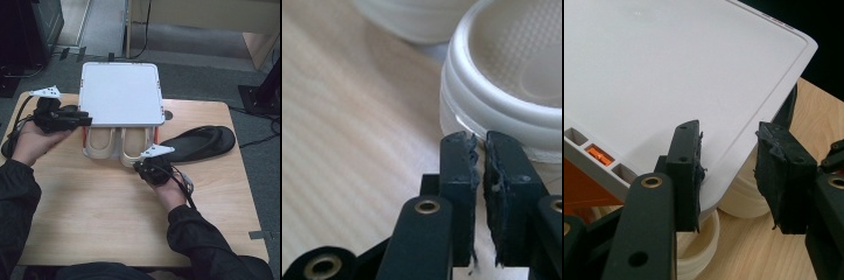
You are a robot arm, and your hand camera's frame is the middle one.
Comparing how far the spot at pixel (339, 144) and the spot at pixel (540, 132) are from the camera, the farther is the spot at pixel (339, 144).
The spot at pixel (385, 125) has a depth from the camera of 175 mm.
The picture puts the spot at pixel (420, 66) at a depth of 194 mm.
